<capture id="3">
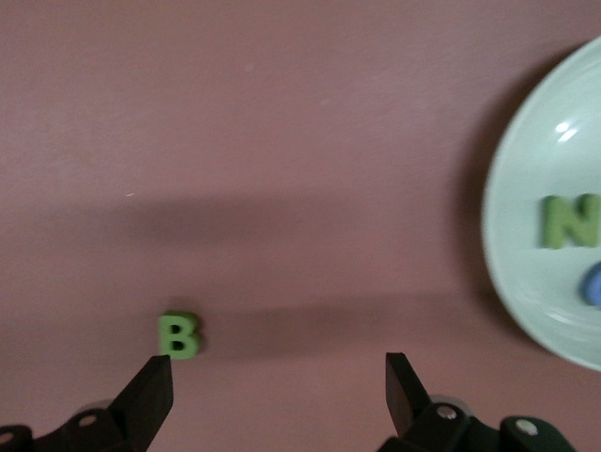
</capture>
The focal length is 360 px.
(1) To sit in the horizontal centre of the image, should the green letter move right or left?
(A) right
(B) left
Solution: A
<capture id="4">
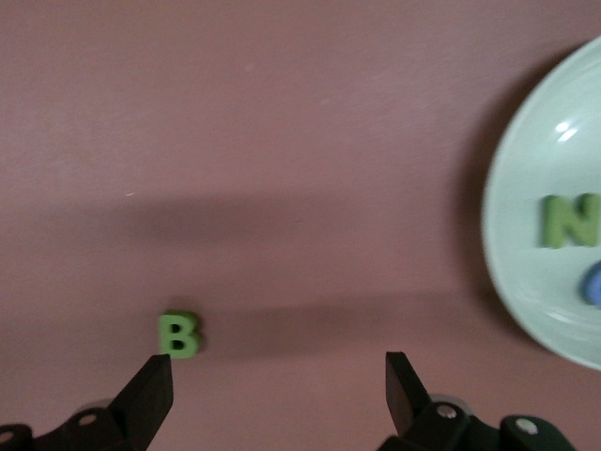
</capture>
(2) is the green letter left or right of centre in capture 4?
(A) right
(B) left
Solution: B
